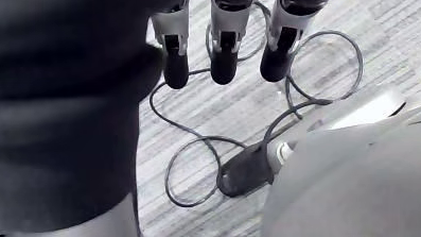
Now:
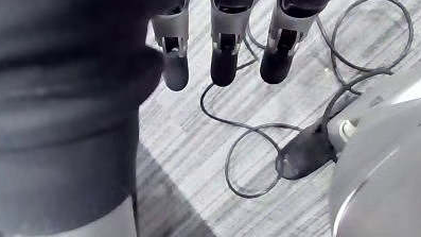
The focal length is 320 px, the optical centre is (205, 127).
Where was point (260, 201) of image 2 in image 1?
[194, 210]
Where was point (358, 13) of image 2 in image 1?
[318, 44]
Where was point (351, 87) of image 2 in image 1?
[296, 111]
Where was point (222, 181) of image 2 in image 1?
[160, 184]
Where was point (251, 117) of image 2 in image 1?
[201, 125]
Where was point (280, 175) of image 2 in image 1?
[218, 188]
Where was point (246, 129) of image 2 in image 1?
[194, 135]
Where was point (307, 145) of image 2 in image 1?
[247, 162]
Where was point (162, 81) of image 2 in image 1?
hidden
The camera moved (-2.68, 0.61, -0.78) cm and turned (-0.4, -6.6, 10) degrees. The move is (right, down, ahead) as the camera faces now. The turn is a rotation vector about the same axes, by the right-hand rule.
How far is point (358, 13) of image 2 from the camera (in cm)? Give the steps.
Same point in image 1: (318, 44)
Lens distortion: small
Without the rotation = (318, 44) rotated by (0.4, 6.6, -10) degrees = (344, 15)
Disparity in x = 344 - 358 = -14 px
Pixels from centre = 344 - 205 = 139 px
Depth = (focal length · move right - pixels from centre · move ahead) / disparity = (320 · (-2.68) - 139 · (-0.78)) / (-14) = (-857.6 - (-108.42)) / (-14) = -749.18 / (-14) = 53.5 cm
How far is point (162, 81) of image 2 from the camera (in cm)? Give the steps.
Same point in image 1: hidden, so can't triangulate
Depth ≈ 63.7 cm
